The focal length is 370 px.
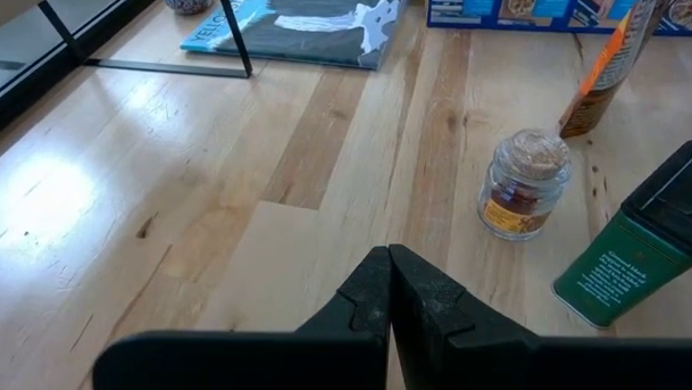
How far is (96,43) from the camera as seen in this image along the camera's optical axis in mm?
419

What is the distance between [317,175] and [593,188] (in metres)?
0.189

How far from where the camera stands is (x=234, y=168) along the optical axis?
0.282 meters

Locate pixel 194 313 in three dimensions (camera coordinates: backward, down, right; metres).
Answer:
(-0.213, 0.069, -0.087)

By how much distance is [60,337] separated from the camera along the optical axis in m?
0.211

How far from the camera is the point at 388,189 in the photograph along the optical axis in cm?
25.7

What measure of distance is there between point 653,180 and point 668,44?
11.25 inches

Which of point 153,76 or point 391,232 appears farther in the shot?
point 153,76

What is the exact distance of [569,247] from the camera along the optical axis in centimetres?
21.7

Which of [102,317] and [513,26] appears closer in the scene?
[102,317]

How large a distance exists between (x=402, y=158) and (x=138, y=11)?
1.373 feet

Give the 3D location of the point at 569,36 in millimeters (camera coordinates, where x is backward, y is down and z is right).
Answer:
(-352, -153, 217)

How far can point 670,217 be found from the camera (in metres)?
0.133

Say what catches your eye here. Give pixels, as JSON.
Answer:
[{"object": "cork-topped glass jar", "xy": [527, 184]}]

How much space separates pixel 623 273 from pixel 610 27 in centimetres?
30.0

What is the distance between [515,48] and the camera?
1.143 ft

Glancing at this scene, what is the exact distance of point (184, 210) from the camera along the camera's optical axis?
26.1 centimetres

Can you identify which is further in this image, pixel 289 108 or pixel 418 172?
pixel 289 108
